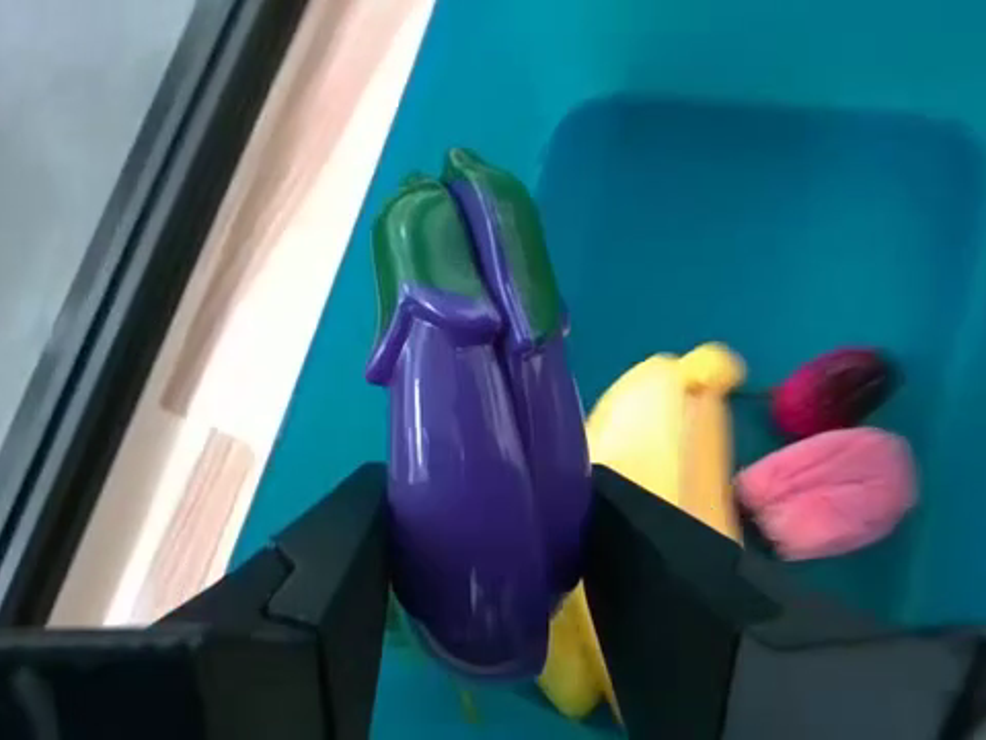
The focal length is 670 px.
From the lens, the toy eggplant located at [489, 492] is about 0.081 m away.
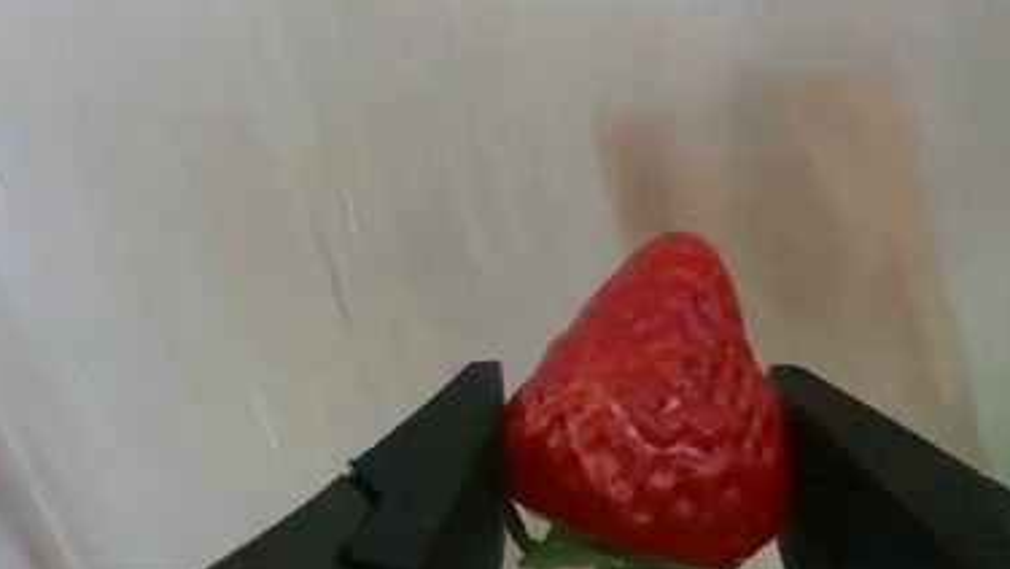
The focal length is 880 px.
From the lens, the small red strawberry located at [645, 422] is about 0.088 m away.
